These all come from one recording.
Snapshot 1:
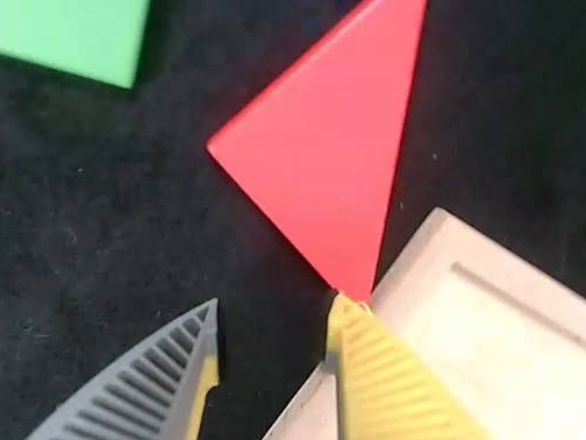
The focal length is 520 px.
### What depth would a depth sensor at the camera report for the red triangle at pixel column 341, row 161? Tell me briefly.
Looks like 15.1 cm.

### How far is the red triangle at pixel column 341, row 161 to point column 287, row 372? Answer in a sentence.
That's roughly 7.4 cm.

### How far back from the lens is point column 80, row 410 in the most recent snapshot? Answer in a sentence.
I'd estimate 8.8 cm.

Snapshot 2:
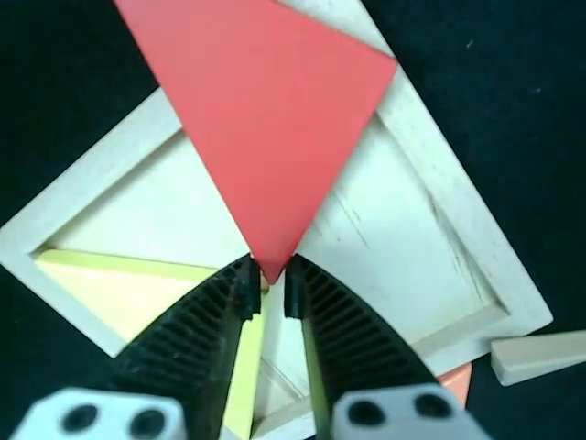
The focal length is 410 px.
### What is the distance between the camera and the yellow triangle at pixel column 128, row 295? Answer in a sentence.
The camera is 13.2 cm from the yellow triangle at pixel column 128, row 295.

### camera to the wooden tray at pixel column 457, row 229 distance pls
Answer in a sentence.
I'd estimate 11.9 cm.

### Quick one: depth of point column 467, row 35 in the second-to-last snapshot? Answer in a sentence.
Point column 467, row 35 in the second-to-last snapshot sits about 15.4 cm away.

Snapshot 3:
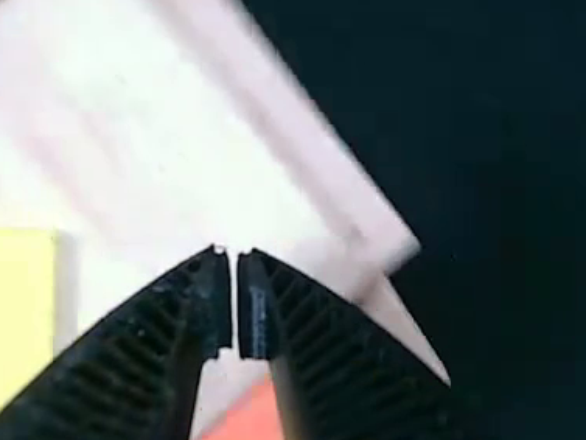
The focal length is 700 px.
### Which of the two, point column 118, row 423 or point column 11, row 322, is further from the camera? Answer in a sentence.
The farther one is point column 11, row 322.

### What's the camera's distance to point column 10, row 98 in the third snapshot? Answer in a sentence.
It's 15.2 cm away.

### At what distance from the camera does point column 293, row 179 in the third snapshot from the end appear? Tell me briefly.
Maybe 15.0 cm.

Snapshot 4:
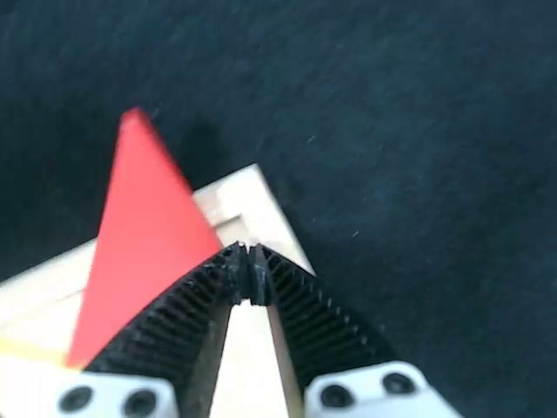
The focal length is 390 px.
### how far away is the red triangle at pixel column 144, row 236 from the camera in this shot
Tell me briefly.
Looks like 12.1 cm.

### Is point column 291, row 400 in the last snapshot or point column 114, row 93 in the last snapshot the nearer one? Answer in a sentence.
Point column 291, row 400 in the last snapshot is closer to the camera.

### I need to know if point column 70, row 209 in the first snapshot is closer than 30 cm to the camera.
Yep

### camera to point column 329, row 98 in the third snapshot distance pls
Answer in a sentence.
The depth is 16.9 cm.

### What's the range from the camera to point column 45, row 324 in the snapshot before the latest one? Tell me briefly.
16.4 cm from the camera.

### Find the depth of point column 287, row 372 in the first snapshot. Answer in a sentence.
It's about 17.6 cm away.

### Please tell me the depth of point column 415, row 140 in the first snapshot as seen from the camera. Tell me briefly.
Looks like 16.0 cm.

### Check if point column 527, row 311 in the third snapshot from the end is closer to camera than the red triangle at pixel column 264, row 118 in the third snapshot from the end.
Nope

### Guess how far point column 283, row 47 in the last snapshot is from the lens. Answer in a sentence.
Its depth is about 11.0 cm.

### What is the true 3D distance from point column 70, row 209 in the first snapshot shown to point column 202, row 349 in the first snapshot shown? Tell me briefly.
Just about 6.5 cm.

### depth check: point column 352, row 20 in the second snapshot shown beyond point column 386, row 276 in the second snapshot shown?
Nope

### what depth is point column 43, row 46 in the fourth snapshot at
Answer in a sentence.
Point column 43, row 46 in the fourth snapshot sits about 10.6 cm away.

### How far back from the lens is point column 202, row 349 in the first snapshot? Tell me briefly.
Somewhere near 11.2 cm.

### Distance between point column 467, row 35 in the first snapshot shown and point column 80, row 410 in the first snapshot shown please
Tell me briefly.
Somewhere around 13.7 cm.

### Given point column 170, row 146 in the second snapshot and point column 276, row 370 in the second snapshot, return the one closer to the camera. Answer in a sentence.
Point column 170, row 146 in the second snapshot is closer to the camera.

